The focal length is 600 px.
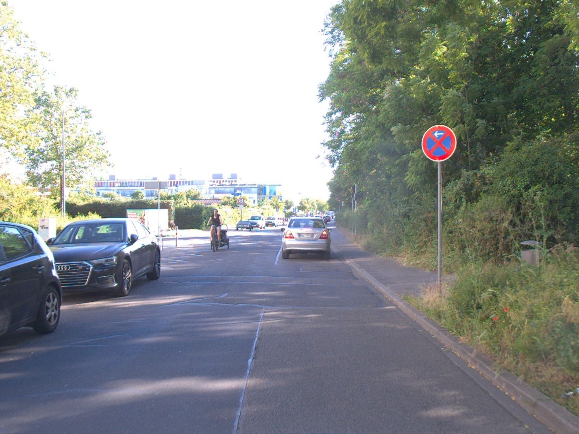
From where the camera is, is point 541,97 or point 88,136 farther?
point 88,136

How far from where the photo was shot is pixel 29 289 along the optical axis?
7283 mm

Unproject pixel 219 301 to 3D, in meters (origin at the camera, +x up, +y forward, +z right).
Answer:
(-1.44, 10.63, -1.24)

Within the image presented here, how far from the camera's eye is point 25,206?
3164cm

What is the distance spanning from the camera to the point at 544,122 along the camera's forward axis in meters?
21.5

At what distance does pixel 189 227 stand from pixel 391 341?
5070 centimetres

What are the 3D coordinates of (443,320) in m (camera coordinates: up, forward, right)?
(-1.40, 8.42, 2.18)

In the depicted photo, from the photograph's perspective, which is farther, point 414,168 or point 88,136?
point 88,136

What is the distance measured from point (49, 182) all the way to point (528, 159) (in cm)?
3959

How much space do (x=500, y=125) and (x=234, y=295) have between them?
38.0 ft

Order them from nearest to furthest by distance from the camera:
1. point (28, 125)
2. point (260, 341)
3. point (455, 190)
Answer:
point (260, 341), point (455, 190), point (28, 125)

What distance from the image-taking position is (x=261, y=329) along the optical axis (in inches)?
316

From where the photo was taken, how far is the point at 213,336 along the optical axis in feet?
24.9

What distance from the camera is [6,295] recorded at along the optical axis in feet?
22.2

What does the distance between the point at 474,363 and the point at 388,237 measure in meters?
16.9

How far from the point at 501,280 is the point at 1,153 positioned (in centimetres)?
3748

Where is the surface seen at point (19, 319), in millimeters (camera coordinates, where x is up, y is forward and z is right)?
(-1173, 7211, -3231)

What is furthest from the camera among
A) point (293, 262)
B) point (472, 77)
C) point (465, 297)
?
point (472, 77)

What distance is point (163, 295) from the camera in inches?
454

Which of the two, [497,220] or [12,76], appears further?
[12,76]

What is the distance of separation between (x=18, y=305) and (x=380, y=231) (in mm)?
17458

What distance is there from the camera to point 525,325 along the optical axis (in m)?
5.97

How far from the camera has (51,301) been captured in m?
8.04
